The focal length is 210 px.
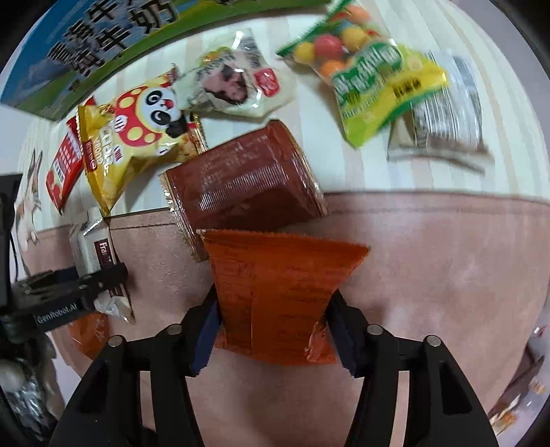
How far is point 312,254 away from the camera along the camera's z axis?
0.260ft

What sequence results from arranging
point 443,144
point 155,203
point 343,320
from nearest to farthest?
point 343,320
point 443,144
point 155,203

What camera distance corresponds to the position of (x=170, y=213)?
0.154 m

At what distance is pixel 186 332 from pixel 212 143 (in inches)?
4.75

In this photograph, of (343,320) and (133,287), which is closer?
(343,320)

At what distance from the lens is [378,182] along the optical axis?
0.124m

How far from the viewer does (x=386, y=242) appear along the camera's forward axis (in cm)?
12.8

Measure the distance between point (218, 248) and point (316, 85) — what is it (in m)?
0.127

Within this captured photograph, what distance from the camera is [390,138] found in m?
0.117

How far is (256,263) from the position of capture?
84mm

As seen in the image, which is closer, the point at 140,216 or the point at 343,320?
the point at 343,320

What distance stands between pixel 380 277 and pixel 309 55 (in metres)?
0.164

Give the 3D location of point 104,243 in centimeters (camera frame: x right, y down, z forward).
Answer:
(-17.5, 1.0, 16.6)

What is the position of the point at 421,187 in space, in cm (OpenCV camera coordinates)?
(10.2, -3.2, 11.8)

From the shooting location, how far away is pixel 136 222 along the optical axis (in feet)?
0.531

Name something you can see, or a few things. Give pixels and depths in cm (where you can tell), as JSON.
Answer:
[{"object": "panda bag", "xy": [137, 137]}, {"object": "orange-red packet", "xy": [278, 275], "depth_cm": 8.4}, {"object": "white packet", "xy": [240, 82]}, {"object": "green candy bag", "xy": [371, 79]}, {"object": "milk box", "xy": [102, 41]}, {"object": "dark brown packet", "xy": [244, 182]}]

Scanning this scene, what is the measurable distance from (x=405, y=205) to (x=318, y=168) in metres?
0.065

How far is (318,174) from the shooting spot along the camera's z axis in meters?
0.129
